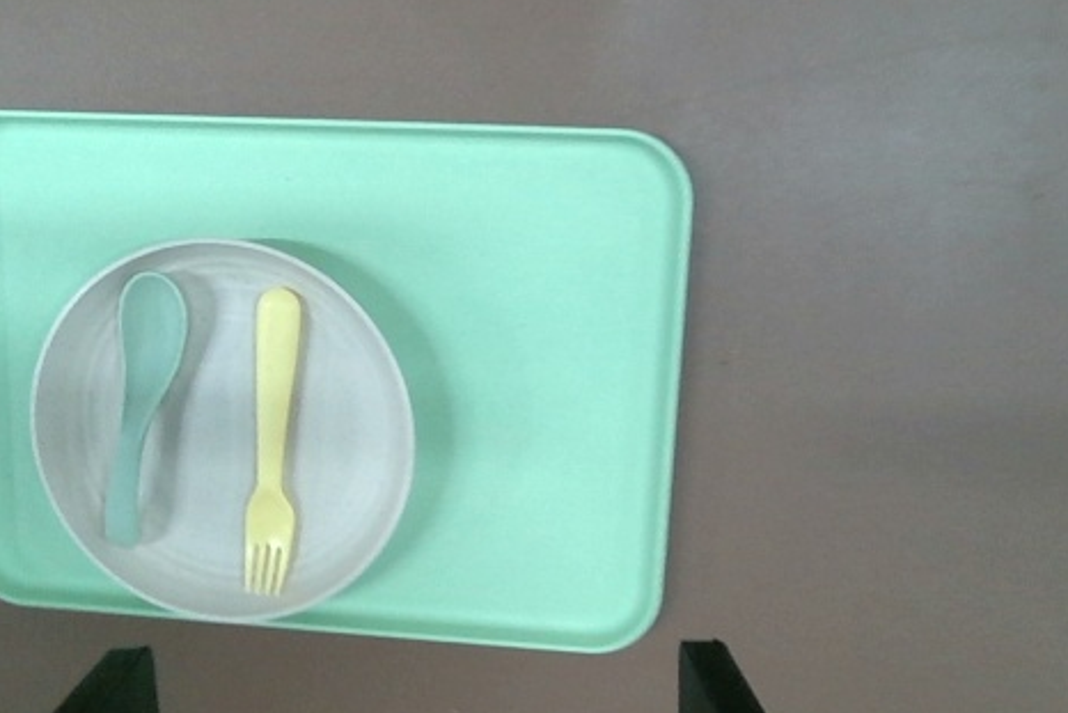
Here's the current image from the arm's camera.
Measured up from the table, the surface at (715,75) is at 0.0 centimetres.
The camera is 44.1 centimetres above the table.
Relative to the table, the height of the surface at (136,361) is 2.0 centimetres.
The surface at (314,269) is 2.5 centimetres above the table.
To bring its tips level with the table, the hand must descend 29.0 centimetres.
